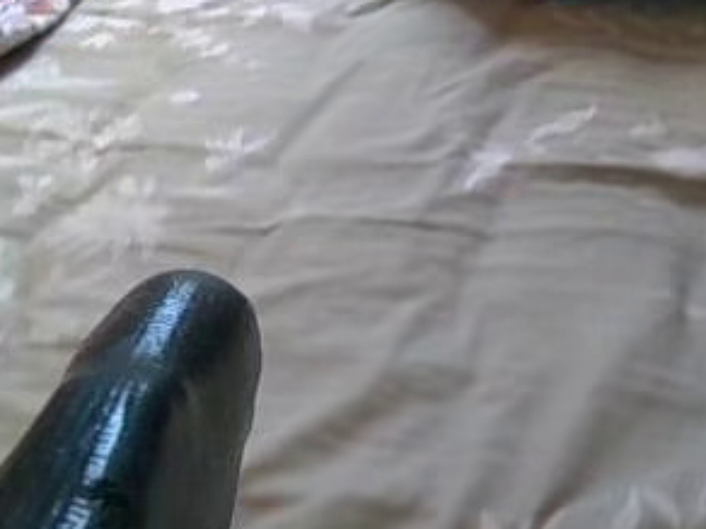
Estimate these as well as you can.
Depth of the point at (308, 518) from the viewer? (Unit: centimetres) 47.7
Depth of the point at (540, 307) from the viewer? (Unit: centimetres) 59.6
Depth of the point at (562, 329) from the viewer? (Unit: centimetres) 57.9
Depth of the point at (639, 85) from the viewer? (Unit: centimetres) 78.6
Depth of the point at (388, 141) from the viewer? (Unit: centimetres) 74.8
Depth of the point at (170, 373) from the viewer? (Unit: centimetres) 8.2
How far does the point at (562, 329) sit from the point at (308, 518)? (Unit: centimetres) 20.1
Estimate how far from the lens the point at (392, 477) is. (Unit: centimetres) 49.4
